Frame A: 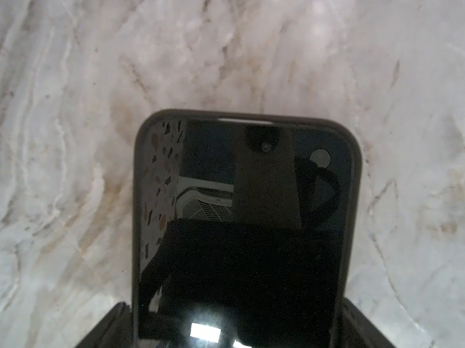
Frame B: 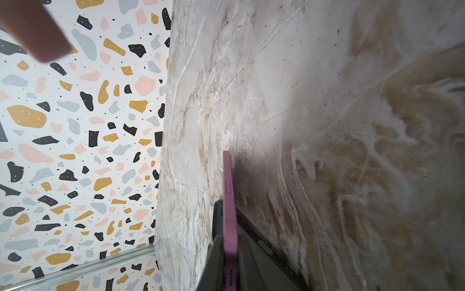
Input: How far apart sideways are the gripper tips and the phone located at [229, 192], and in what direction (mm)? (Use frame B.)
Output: Close to 1mm to the right.
